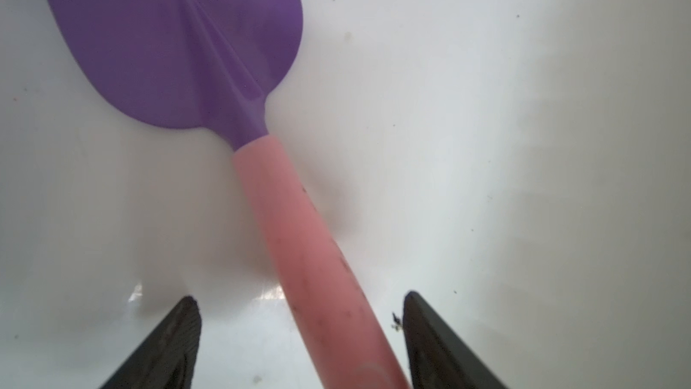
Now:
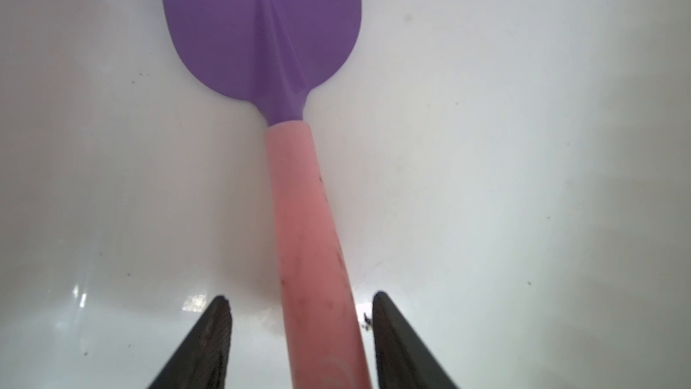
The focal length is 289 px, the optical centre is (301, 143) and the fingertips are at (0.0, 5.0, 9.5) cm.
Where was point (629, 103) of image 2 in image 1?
[539, 126]
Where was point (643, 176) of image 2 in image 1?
[551, 192]
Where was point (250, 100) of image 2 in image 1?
[203, 125]
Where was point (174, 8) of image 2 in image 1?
[76, 27]
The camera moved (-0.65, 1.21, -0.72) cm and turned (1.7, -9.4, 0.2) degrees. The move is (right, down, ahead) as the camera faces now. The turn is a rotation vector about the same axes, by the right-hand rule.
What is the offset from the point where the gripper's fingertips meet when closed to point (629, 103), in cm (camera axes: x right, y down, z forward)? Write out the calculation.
Match in image 1: (539, 126)
Lens distortion: small
Without the rotation = (539, 126) rotated by (-1.7, 9.4, -0.2) degrees = (631, 131)
Parallax in y = 131 − 103 = 28 px
Pixels from centre = 131 − 143 = -12 px
Depth = (focal length × move down − pixels from centre × move ahead) / parallax = (289 × 1.21 − (-12) × (-0.72)) / 28 = (349.69 − 8.64) / 28 = 341.05 / 28 = 12.2 cm
Right of the camera = (x − centre x) × depth / focal length = (629 − 301) × 12.2 / 289 = 13.8 cm
Down from the camera = (y − centre y) × depth / focal length = (103 − 143) × 12.2 / 289 = -1.7 cm
Offset = (right, down, depth) − fingertips = (13.8, -1.7, 12.2) − (0.0, 5.0, 9.5) = (13.8, -6.7, 2.7) cm
Between the fingers? no
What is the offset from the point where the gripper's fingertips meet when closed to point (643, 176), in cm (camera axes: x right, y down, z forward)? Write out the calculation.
Match in image 1: (551, 192)
Lens distortion: small
Without the rotation = (551, 192) rotated by (-1.7, 9.4, -0.2) degrees = (651, 210)
Parallax in y = 210 − 176 = 34 px
Pixels from centre = 210 − 143 = 67 px
Depth = (focal length × move down − pixels from centre × move ahead) / parallax = (289 × 1.21 − 67 × (-0.72)) / 34 = (349.69 − (-48.24)) / 34 = 397.93 / 34 = 11.7 cm
Right of the camera = (x − centre x) × depth / focal length = (643 − 301) × 11.7 / 289 = 13.8 cm
Down from the camera = (y − centre y) × depth / focal length = (176 − 143) × 11.7 / 289 = 1.3 cm
Offset = (right, down, depth) − fingertips = (13.8, 1.3, 11.7) − (0.0, 5.0, 9.5) = (13.8, -3.7, 2.2) cm
Between the fingers? no
